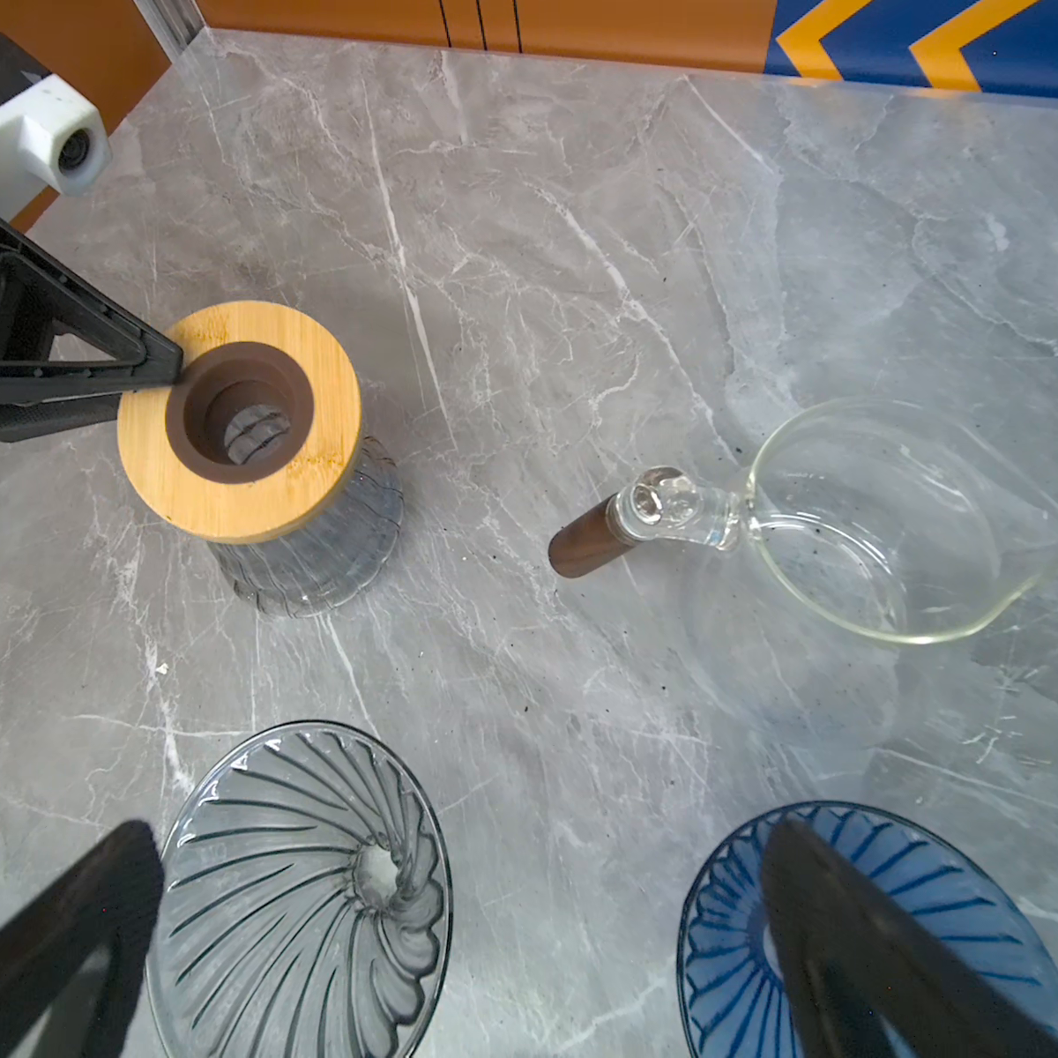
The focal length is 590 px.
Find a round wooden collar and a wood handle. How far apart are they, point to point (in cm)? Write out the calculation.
Round wooden collar: pixel (263, 346), depth ≈ 25.7 cm
Wood handle: pixel (586, 545), depth ≈ 23.8 cm
Offset across the image ≈ 15.8 cm
Depth offset = 25.7 - 23.8 = 1.9 cm
Straight-line distance = √(offset across the image² + depth offset²) = √(15.8² + 1.9²) = 15.9 cm
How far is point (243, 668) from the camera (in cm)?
32.8
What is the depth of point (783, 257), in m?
0.352
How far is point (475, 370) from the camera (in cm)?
37.1
